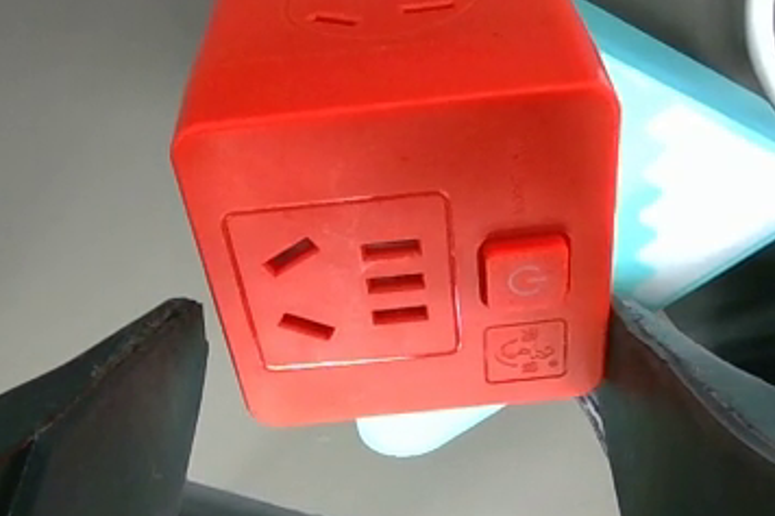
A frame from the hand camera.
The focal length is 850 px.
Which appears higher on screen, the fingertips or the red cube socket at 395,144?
The red cube socket at 395,144
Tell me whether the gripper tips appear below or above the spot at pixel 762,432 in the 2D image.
Above
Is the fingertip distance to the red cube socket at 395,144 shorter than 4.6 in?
Yes
